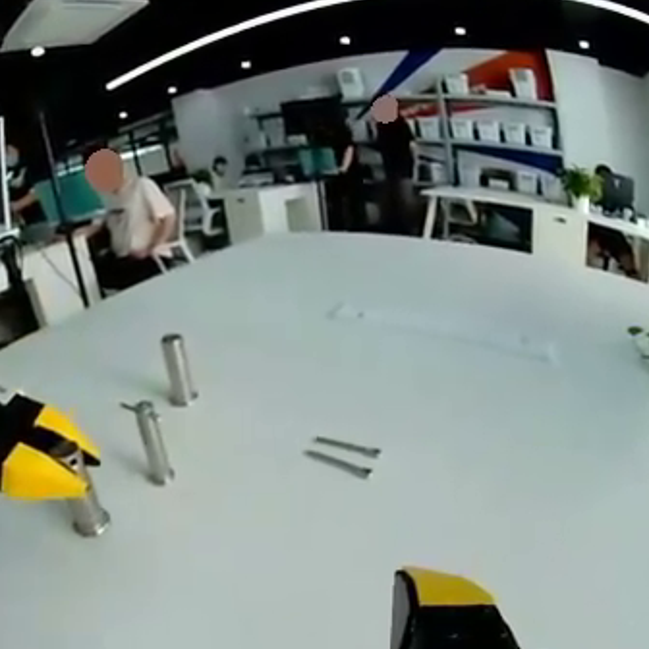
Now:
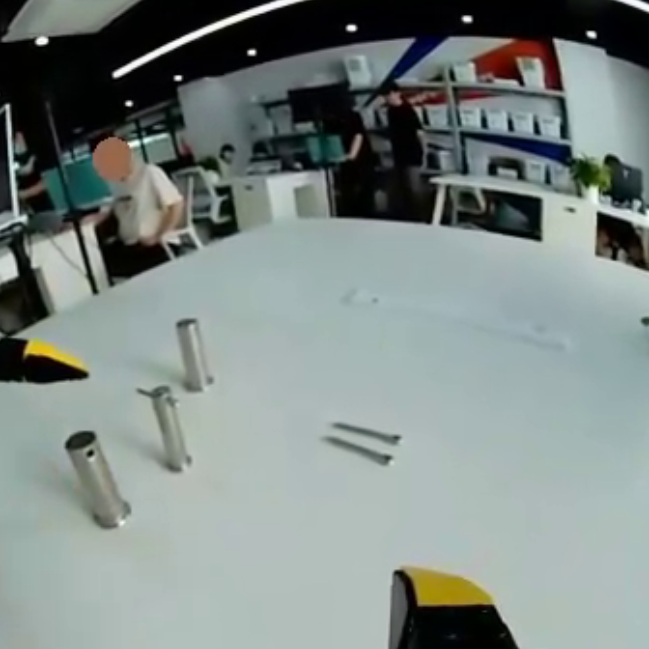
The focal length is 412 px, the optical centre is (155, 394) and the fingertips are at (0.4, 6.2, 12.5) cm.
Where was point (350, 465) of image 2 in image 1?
[331, 478]
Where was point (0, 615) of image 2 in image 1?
out of view
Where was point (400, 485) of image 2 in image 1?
[382, 496]
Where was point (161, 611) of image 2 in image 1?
[142, 618]
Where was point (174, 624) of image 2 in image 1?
[155, 631]
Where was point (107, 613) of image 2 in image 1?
[89, 618]
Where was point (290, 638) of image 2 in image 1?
[270, 645]
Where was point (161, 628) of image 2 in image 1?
[142, 634]
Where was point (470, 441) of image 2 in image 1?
[452, 453]
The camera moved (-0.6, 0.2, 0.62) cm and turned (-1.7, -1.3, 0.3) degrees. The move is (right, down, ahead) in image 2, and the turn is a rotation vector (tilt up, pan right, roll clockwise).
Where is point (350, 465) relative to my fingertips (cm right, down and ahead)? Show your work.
Match in image 1: (331, 478)
Lens distortion: too large to triangulate
Depth by eye ≈ 24.6 cm
Right of the camera ≈ 12.8 cm
Down from the camera ≈ 4.7 cm
From the fingertips = (right, down, depth) − fingertips = (12.8, 4.7, 24.6) − (0.4, 6.2, 12.5) = (12.4, -1.5, 12.1) cm
Is that point where the fingertips would close? no
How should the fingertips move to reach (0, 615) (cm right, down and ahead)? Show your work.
Match in image 1: out of view, so can't triangulate
Depth by eye ≈ 20.4 cm
Right of the camera ≈ -9.0 cm
Down from the camera ≈ 13.0 cm
From the fingertips = (right, down, depth) − fingertips = (-9.0, 13.0, 20.4) − (0.4, 6.2, 12.5) = (-9.4, 6.8, 7.9) cm
Is that point where the fingertips would close? no
